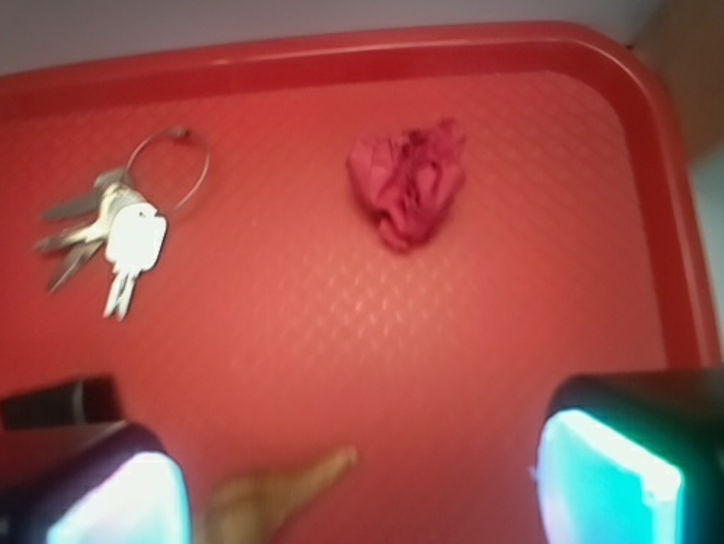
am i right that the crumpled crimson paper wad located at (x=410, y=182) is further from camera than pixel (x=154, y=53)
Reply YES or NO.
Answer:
NO
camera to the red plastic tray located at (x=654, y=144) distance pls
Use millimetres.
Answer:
213
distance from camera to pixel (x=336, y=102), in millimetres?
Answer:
236
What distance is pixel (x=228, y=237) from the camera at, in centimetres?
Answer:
22.3
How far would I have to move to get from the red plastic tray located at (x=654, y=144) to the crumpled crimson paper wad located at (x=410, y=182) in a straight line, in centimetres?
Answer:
11.8
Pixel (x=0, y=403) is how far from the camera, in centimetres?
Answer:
19.5
